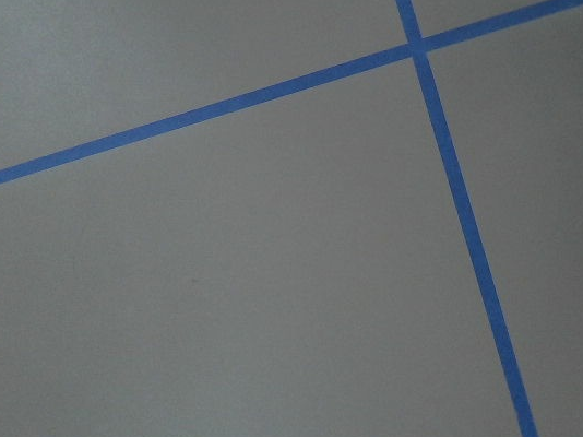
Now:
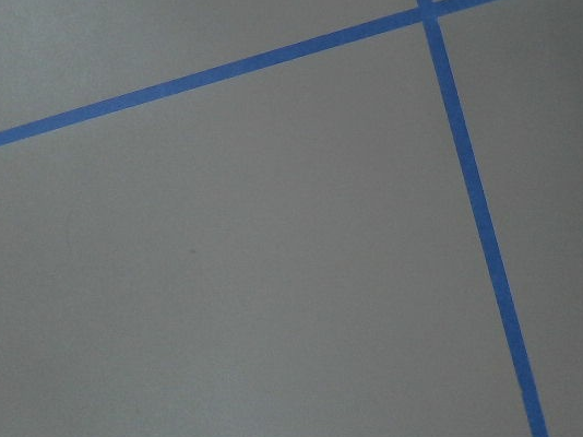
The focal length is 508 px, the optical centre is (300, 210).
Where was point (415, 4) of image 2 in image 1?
[405, 41]
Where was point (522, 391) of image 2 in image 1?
[517, 410]
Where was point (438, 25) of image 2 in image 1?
[427, 60]
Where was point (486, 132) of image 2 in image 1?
[476, 161]
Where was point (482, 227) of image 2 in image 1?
[474, 253]
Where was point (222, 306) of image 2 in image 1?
[225, 333]
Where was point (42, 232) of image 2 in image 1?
[50, 263]
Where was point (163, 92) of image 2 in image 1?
[165, 127]
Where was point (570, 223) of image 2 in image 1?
[559, 247]
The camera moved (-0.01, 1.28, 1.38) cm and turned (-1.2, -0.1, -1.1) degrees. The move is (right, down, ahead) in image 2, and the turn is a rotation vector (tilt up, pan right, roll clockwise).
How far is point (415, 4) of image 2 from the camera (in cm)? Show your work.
Same point in image 1: (405, 41)
Lens distortion: small
With the camera's turn undone = (405, 41) rotated by (1.2, 0.1, 1.1) degrees = (410, 31)
Shift in y = 31 - 4 = 27 px
Pixels from centre = 31 - 210 = -179 px
Depth = (focal length * move down - pixels from centre * move ahead) / shift = (508 * 1.28 - (-179) * 1.38) / 27 = (650.24 - (-247.02)) / 27 = 897.26 / 27 = 33.2 cm
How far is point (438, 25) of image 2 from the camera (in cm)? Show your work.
Same point in image 1: (427, 60)
Lens distortion: small
With the camera's turn undone = (427, 60) rotated by (1.2, 0.1, 1.1) degrees = (432, 51)
Shift in y = 51 - 25 = 26 px
Pixels from centre = 51 - 210 = -159 px
Depth = (focal length * move down - pixels from centre * move ahead) / shift = (508 * 1.28 - (-159) * 1.38) / 26 = (650.24 - (-219.42)) / 26 = 869.66 / 26 = 33.4 cm
